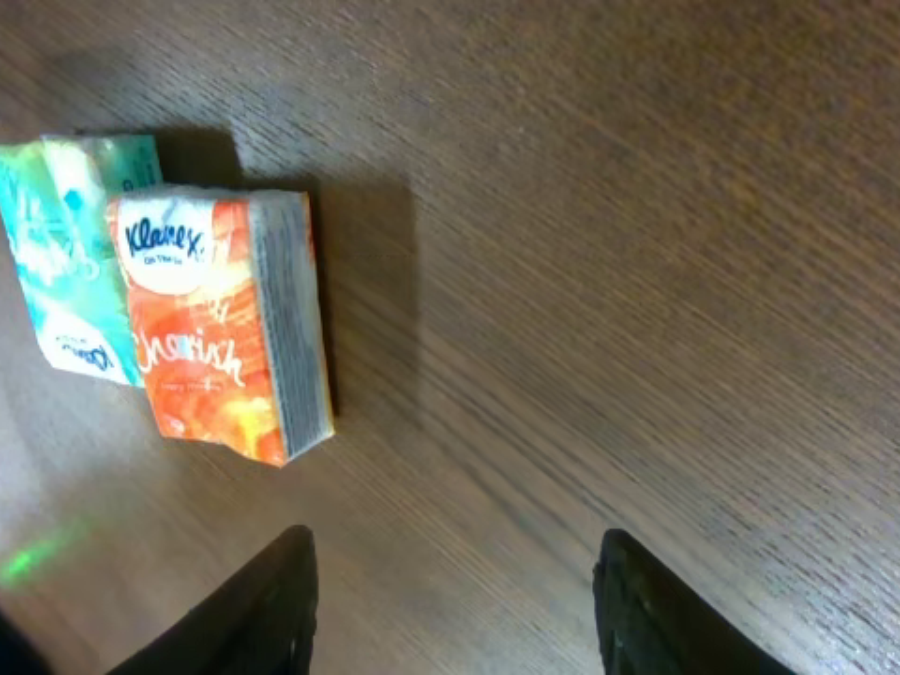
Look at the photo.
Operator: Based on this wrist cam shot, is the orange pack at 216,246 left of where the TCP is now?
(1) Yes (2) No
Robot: (1) Yes
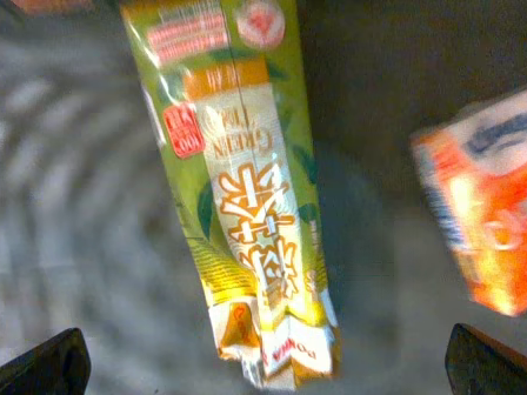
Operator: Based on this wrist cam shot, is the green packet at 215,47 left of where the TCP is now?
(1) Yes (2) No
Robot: (1) Yes
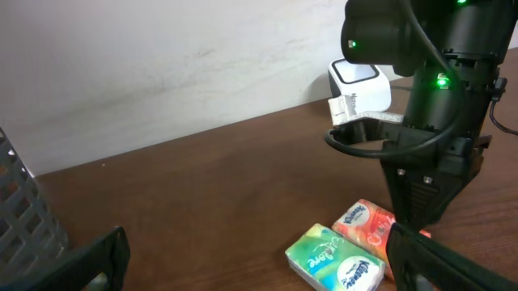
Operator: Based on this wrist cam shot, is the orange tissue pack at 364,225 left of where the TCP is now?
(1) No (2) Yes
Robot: (1) No
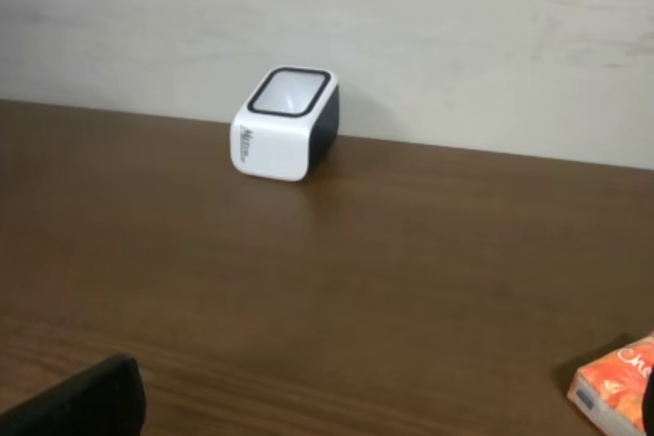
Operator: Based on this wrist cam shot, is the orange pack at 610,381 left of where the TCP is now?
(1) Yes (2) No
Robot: (2) No
